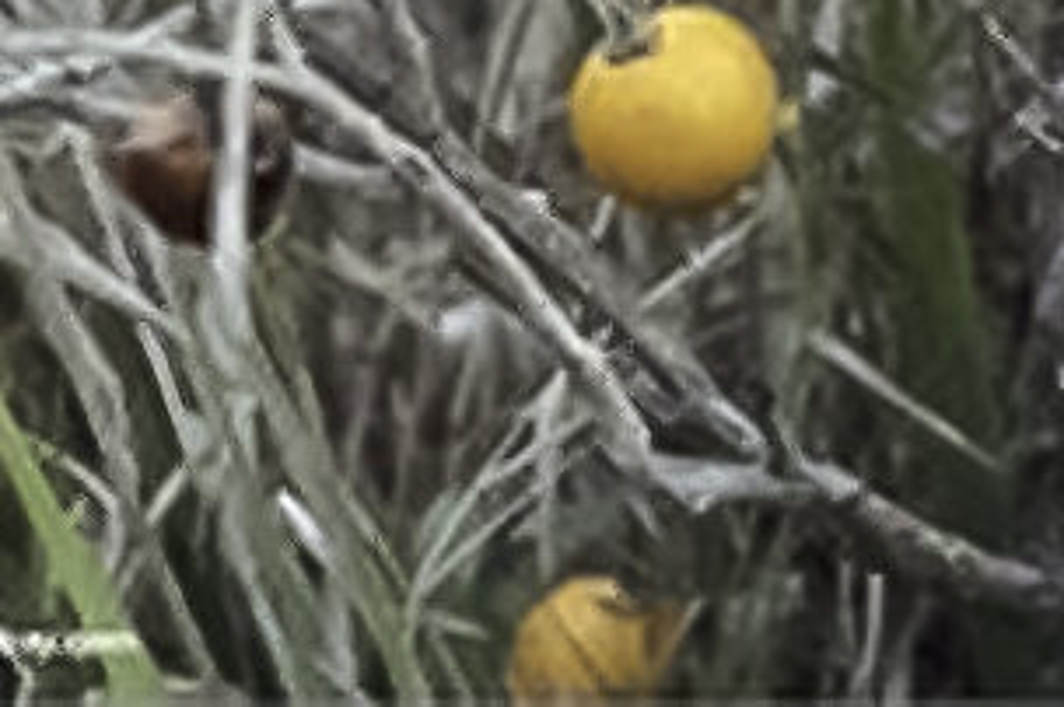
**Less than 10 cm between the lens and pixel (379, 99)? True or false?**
false

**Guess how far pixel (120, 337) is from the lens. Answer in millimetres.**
297 mm.

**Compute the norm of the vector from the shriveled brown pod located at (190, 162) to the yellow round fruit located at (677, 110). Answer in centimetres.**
I'd say 3.0 cm.

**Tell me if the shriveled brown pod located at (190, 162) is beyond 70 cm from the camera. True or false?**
false

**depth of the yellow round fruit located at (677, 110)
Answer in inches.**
I'd say 11.6 in.

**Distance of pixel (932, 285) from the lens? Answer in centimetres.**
Depth: 31.0 cm.

